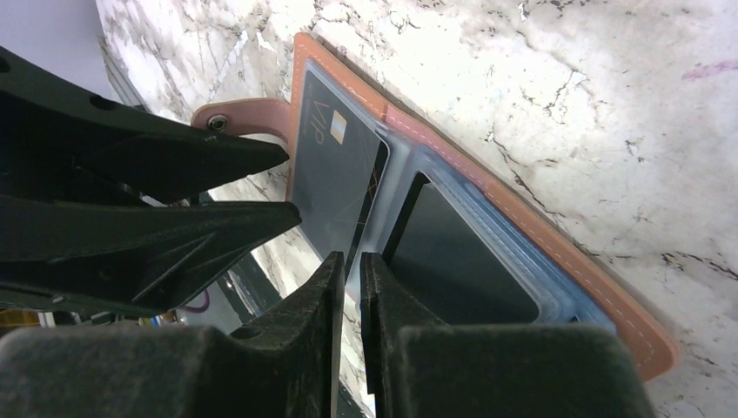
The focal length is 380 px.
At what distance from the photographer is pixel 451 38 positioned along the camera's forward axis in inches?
4.17

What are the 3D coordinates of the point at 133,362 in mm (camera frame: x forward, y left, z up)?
(31, 20, -13)

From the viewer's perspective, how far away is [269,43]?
18.4cm

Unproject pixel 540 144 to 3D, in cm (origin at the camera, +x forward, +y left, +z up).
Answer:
(9.5, -4.3, 1.7)

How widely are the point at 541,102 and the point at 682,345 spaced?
0.210 feet

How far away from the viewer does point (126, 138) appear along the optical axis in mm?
156

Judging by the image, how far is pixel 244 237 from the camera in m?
0.171

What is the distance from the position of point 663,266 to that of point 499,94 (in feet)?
0.183

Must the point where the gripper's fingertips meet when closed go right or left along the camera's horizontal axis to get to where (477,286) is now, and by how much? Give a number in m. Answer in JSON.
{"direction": "right", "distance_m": 0.038}

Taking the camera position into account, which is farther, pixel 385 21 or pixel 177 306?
pixel 177 306

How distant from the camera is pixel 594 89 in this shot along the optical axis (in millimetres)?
82

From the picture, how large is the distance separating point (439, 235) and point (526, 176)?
3.2 cm

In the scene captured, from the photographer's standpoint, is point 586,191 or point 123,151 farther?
point 123,151

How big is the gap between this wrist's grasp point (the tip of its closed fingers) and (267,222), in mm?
47

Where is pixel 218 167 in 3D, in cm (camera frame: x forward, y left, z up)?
(18.5, 7.5, 2.2)

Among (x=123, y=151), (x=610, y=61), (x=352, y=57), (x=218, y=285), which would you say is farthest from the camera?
(x=218, y=285)

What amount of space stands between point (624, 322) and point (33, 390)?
0.345 feet

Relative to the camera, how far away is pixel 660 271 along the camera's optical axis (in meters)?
0.083

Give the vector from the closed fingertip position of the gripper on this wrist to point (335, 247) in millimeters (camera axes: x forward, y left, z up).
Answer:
(24, 10, 2)

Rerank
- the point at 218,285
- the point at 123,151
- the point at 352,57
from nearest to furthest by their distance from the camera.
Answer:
the point at 352,57
the point at 123,151
the point at 218,285

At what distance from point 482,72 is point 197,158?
0.134 meters

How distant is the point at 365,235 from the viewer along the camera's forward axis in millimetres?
152

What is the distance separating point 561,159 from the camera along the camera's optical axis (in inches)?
3.64

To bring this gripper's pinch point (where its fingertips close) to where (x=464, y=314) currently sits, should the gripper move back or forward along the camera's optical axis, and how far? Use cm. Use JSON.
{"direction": "back", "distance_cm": 2.9}

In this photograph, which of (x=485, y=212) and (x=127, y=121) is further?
(x=127, y=121)

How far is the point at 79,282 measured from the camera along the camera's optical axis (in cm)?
14.0
